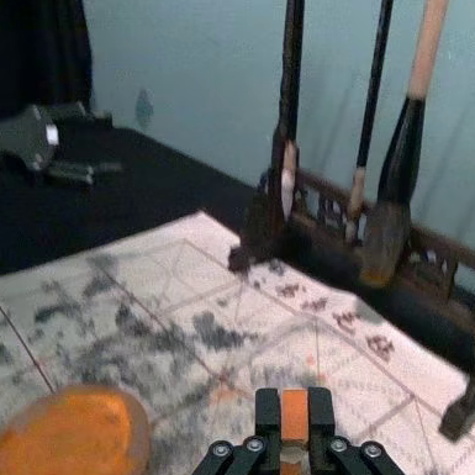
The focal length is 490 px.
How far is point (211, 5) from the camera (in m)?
0.645
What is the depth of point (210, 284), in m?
0.465
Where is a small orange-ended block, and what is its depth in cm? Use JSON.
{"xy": [295, 400], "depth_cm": 15.1}
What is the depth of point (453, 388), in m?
0.356
